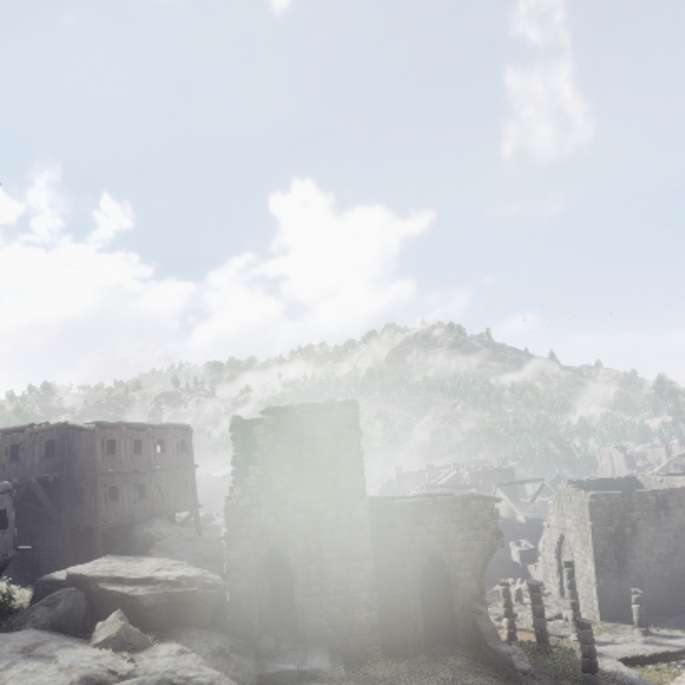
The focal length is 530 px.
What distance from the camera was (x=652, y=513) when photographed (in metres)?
31.2

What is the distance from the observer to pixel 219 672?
16280 millimetres

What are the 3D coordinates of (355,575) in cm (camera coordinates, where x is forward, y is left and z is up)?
(2141, -47, -981)

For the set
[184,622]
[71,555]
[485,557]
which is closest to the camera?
[184,622]

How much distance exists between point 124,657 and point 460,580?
1375cm

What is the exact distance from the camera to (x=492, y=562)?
38.7 meters

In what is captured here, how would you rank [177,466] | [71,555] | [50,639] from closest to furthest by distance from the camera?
[50,639] → [71,555] → [177,466]

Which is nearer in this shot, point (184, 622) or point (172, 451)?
point (184, 622)

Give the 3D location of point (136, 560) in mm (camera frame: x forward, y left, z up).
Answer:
(22125, 8942, -9630)

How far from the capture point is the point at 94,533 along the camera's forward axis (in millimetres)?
28487

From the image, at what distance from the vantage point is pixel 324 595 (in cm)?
2114

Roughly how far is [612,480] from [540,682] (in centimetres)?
2573

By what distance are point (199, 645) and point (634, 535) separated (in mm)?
25225

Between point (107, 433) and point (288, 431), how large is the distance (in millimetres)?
14393

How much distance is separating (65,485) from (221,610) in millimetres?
13650

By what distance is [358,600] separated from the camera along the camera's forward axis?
2115 centimetres

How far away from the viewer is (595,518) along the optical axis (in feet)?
99.1

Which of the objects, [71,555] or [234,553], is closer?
[234,553]

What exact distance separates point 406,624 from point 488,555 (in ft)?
15.1

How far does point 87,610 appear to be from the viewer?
19.6m

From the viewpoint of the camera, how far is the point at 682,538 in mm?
31092

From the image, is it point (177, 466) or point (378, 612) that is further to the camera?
point (177, 466)

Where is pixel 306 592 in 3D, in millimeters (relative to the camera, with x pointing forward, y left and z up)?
(21117, 1508, -10409)
